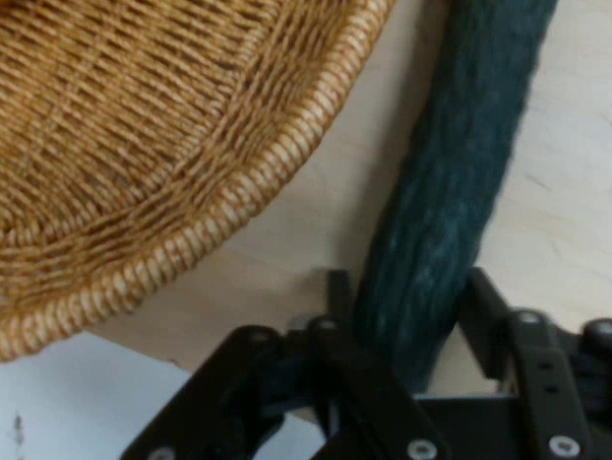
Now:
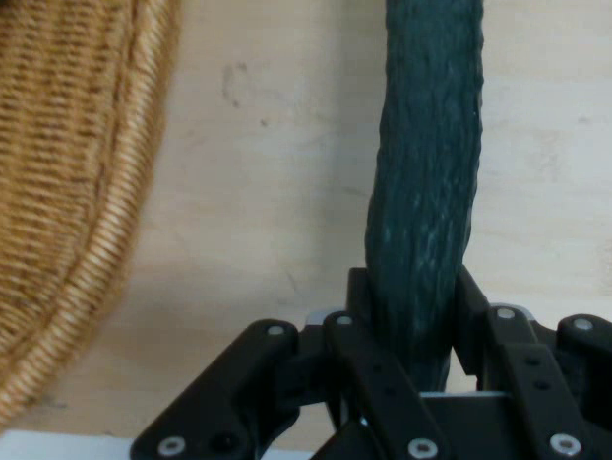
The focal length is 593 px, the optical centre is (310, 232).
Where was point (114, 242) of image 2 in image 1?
[308, 140]
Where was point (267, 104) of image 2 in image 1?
hidden
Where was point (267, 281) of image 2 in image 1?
hidden
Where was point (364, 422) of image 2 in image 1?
on the gripper
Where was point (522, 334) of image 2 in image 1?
on the gripper
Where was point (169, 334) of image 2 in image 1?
[278, 274]
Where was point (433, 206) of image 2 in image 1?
moved
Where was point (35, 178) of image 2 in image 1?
[179, 44]
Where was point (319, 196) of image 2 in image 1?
hidden
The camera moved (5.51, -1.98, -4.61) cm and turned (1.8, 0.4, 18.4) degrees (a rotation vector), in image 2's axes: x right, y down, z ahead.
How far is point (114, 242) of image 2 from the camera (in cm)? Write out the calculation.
Match in image 1: (308, 140)
Lens distortion: small
Corrected for the turn = (308, 140) rotated by (-1.8, -0.4, -18.4) degrees = (278, 165)
Shift in x = 278 − 114 = 164 px
Pixels from centre = 278 − 310 = -32 px
Depth = (focal length × move right − pixels from centre × move ahead) ÷ shift = (593 × 5.51 − (-32) × (-4.61)) ÷ 164 = (3267.43 − 147.52) ÷ 164 = 3119.91 ÷ 164 = 19.0 cm
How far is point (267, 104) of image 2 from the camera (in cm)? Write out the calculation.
Match in image 1: hidden, so can't triangulate
Estimated depth ≈ 28.5 cm
